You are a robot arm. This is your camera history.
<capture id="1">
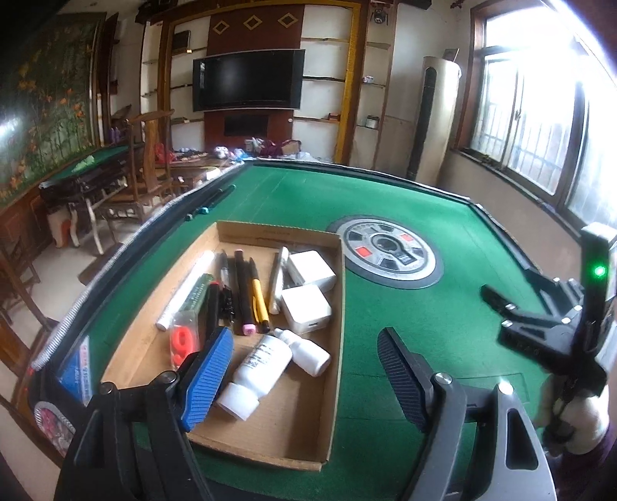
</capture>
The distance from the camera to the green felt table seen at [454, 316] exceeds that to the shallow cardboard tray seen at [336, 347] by 75 mm.
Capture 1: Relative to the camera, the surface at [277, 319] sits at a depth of 260 mm.
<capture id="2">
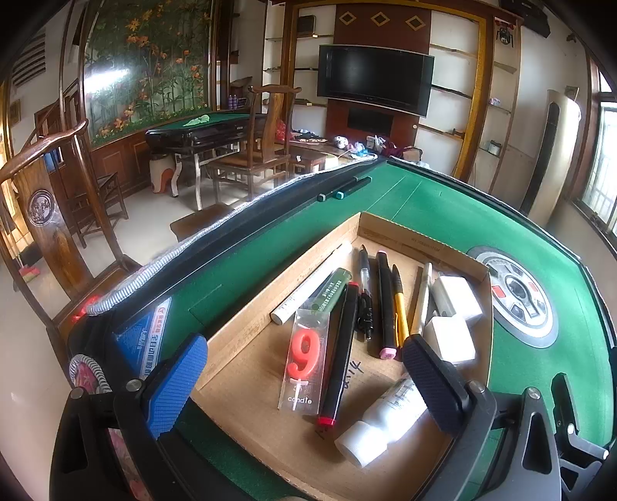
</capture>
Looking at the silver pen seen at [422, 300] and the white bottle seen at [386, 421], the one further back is the silver pen.
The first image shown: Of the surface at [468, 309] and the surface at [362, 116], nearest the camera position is the surface at [468, 309].
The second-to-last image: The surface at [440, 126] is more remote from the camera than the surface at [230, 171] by 934 mm.
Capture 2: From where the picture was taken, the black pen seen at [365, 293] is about 233 mm away.
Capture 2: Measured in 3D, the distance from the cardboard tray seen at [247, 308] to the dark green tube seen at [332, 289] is 89 mm.
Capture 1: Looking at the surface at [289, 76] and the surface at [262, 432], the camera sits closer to the surface at [262, 432].
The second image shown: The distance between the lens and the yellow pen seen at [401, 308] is 221 mm.
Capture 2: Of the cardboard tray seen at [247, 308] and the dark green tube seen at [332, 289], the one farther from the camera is the dark green tube.
